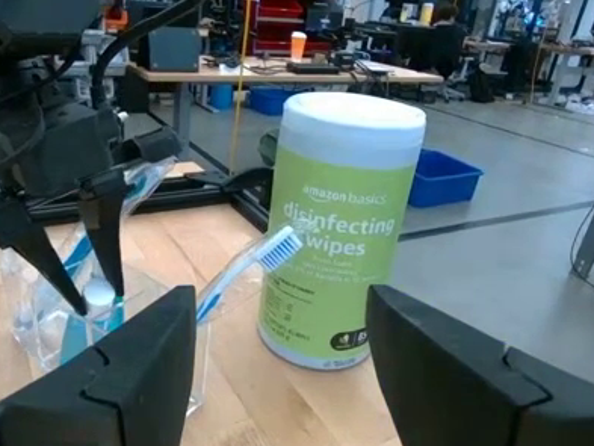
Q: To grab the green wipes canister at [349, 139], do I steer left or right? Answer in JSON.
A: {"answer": "right"}
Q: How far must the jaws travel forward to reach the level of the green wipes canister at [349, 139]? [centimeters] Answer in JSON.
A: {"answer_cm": 22.9}
